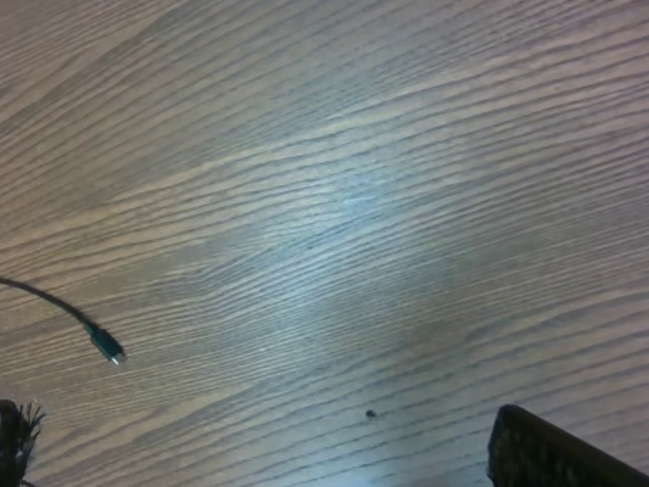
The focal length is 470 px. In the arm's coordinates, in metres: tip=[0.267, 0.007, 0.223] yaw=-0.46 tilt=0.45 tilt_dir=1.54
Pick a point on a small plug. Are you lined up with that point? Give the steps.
Small plug: pixel (102, 339)
Where the gripper would land: (334, 300)
Error right in the image ≈ -0.177 m
Error up in the image ≈ -0.036 m
Image right, in the arm's axes = (cos(yaw), sin(yaw)) = (cos(-0.46), sin(-0.46)) = (0.896, -0.444)
Image up, in the arm's axes = (-sin(yaw), cos(yaw)) = (0.444, 0.896)
Move = error right × image right + error up × image up = -0.177 × (0.896, -0.444) + (-0.036) × (0.444, 0.896) = (-0.175, 0.046) m
New position = tip + move = (0.267, 0.007) + (-0.175, 0.046) = (0.092, 0.053) m
Length of the move = √((-0.175)² + 0.046²) = 0.181 m
Lined up (within 0.02 m)? 0.181 ≥ 0.02, so no
